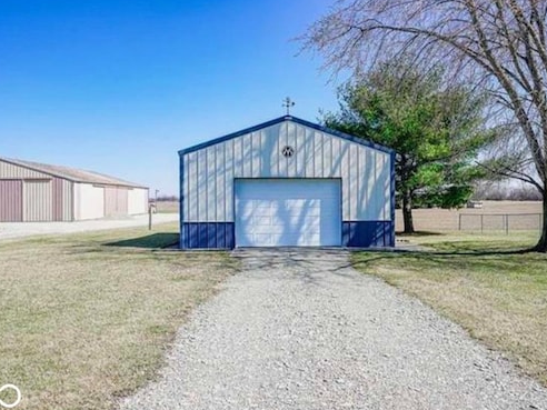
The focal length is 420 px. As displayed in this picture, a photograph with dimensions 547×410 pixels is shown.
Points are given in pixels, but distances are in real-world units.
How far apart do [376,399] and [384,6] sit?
28.4 ft

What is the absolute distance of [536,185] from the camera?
11.5 metres

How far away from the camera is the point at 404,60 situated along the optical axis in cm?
1058

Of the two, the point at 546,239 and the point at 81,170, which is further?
the point at 81,170

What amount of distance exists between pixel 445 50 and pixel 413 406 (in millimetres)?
9178

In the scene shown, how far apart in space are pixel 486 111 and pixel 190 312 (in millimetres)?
9264

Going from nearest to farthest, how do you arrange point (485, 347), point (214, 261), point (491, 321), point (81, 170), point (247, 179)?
point (485, 347) < point (491, 321) < point (214, 261) < point (247, 179) < point (81, 170)

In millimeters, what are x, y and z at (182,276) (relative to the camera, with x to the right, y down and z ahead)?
(-1697, 1340, 8076)

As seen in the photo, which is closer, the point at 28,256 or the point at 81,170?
the point at 28,256

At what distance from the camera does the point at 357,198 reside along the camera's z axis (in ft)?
40.2

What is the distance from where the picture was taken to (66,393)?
10.6 feet

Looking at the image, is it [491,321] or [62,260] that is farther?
[62,260]

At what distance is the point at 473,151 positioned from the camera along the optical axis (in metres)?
15.9

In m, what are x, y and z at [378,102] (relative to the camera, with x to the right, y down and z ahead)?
(4.29, -4.17, 16.97)

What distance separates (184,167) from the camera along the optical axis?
1233 cm

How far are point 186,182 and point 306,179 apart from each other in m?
3.47

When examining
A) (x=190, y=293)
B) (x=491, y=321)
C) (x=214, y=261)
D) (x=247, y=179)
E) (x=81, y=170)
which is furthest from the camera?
(x=81, y=170)

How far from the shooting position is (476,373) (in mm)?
3439

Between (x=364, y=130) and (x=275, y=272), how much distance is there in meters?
10.8

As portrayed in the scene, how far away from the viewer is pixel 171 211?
53011mm

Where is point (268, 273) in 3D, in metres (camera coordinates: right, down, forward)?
(-0.09, 1.35, 8.33)

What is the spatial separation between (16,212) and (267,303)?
2742 centimetres

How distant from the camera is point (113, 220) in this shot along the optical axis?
31.2 meters
